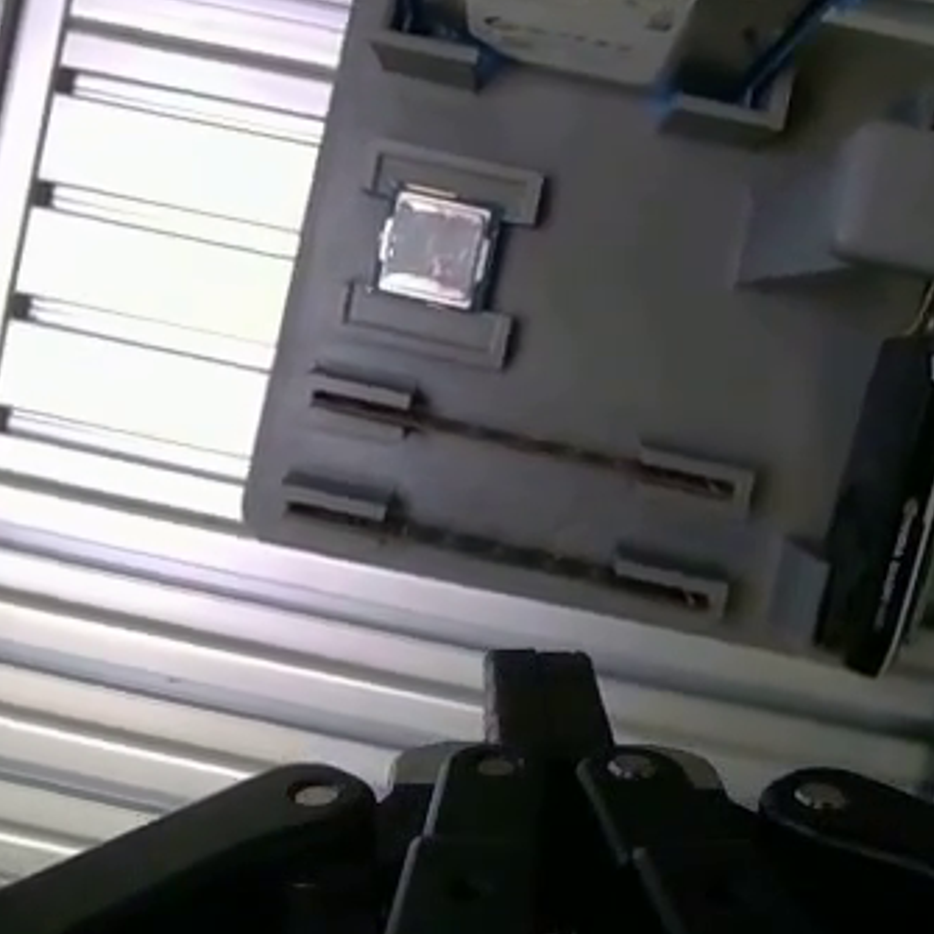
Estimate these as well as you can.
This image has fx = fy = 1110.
the small square silver processor chip at pixel column 439, row 238 grip opening: 4 cm
the grey parts tray at pixel column 611, row 433 camera range: 36 cm
the small square silver processor chip at pixel column 439, row 238 camera range: 35 cm
Euclidean distance the small square silver processor chip at pixel column 439, row 238 to the grey parts tray at pixel column 611, row 433: 9 cm
